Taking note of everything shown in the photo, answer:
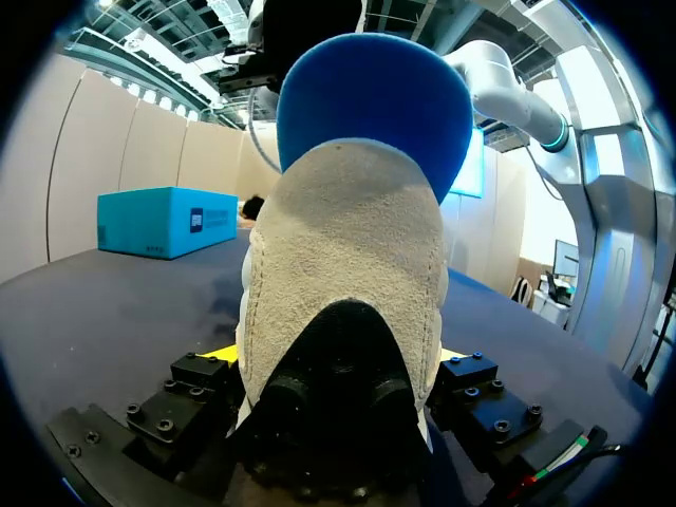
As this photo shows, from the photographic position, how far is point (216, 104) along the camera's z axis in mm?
3822

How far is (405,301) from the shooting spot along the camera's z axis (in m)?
0.069

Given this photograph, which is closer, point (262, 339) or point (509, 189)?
point (262, 339)

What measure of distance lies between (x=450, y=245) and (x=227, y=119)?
5.596m

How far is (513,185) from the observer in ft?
6.558

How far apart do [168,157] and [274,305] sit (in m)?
2.551

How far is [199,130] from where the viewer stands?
1850 mm

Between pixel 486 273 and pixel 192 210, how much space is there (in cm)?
274.3

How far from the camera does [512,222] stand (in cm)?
210.7

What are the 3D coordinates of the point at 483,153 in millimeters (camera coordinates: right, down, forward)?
(1286, -918, 1485)

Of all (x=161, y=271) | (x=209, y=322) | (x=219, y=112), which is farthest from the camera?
(x=219, y=112)

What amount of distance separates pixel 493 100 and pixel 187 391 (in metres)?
0.543

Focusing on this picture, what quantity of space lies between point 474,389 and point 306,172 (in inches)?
4.00

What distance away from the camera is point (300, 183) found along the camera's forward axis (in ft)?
0.248

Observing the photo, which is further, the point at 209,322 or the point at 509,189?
the point at 509,189

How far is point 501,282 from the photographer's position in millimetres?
2260

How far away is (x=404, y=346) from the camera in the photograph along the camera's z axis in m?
0.066

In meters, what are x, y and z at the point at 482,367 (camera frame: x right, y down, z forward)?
(0.061, 0.045, 0.070)

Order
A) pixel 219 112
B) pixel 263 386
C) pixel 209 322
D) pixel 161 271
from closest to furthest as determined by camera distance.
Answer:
pixel 263 386 → pixel 209 322 → pixel 161 271 → pixel 219 112

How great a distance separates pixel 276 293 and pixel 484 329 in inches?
9.66

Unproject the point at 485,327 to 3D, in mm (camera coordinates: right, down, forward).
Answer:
(176, 82, 211)

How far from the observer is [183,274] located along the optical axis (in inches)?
11.31

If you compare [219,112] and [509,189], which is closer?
[509,189]
